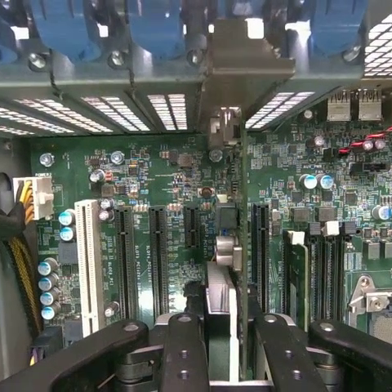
* **farther item, the surface at x=103, y=29 vs the motherboard @ x=147, y=180:** the motherboard @ x=147, y=180
* **distance between the motherboard @ x=147, y=180 and the surface at x=103, y=29:** 4.7 in
* **depth of the surface at x=125, y=207:** 7.7 in
